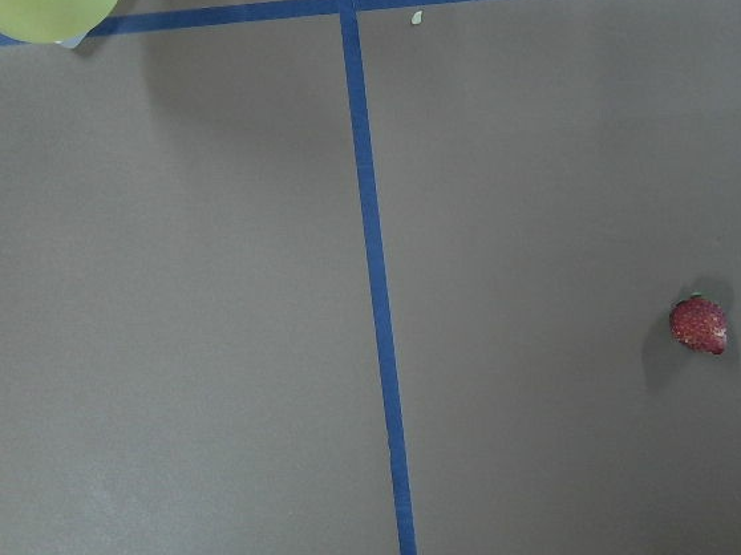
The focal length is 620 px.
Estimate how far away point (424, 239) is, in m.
0.362
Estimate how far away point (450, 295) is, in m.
0.366
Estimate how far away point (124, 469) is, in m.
0.363
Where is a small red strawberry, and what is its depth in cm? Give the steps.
Position in the image: (697, 321)
Opposite edges: (688, 347), (713, 303)
Size in the image = sqrt((713 - 688)^2 + (347 - 303)^2) = 51 px
Actual size: about 2.9 cm
Distance = focal length * actual size / size in the image = 620 * 2.9 / 51 = 35.3 cm
